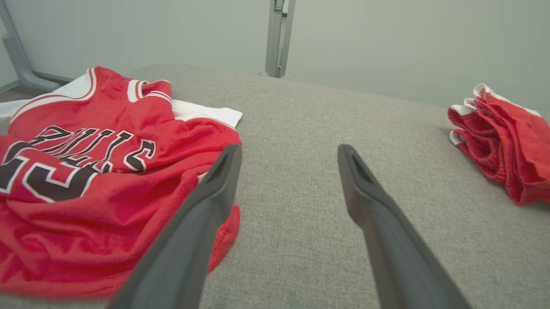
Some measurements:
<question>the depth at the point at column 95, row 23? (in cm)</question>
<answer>Around 69.8 cm.</answer>
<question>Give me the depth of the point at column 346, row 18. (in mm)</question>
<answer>The camera is 589 mm from the point at column 346, row 18.</answer>
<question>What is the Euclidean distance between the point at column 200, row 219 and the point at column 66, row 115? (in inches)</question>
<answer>Roughly 12.2 in in a straight line.</answer>
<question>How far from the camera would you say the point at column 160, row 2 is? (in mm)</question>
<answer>It's about 633 mm away.</answer>
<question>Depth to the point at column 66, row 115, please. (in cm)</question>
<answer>Roughly 27.7 cm.</answer>
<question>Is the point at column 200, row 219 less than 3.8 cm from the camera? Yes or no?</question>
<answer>no</answer>
